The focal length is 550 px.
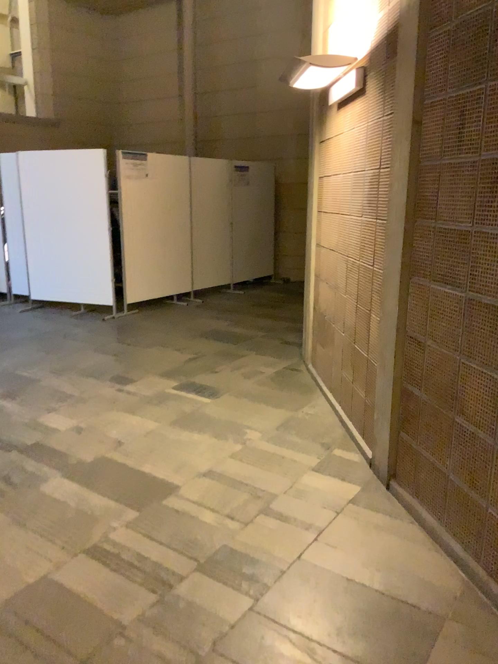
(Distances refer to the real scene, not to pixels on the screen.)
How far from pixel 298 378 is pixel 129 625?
2731 mm

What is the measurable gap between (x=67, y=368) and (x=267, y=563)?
9.74 ft

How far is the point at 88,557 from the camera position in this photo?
2258 mm

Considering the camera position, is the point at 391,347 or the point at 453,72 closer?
the point at 453,72

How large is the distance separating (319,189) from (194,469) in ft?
7.13

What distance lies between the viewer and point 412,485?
2.56 meters

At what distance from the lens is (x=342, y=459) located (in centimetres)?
310

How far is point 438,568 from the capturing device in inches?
86.3

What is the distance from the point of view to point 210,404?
389 cm

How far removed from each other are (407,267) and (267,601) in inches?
60.0

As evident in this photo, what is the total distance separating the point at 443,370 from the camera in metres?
2.26

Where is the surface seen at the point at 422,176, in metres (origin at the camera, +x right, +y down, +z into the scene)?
(0.74, -0.63, 2.34)

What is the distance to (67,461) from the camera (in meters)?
3.05

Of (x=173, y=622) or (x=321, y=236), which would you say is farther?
(x=321, y=236)

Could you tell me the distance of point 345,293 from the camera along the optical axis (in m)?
3.43

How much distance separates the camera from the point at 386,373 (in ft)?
9.00

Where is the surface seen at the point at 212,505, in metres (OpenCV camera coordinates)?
(-0.17, 0.87, 2.64)

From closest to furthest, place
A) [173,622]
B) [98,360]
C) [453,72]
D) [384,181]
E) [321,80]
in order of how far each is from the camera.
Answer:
[173,622] < [453,72] < [384,181] < [321,80] < [98,360]

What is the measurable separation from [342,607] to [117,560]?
91cm

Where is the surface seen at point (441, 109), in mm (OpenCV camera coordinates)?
(763, -853, 2176)

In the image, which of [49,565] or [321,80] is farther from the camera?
[321,80]

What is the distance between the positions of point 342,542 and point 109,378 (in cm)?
259

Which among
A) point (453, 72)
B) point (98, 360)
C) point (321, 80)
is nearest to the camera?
point (453, 72)
